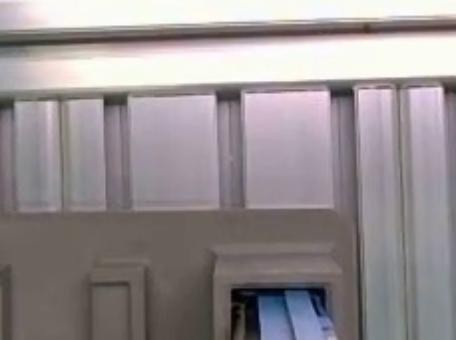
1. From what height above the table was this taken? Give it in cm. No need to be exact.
28
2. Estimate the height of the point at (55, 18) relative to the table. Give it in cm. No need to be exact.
0
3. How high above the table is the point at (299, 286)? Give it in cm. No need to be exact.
4
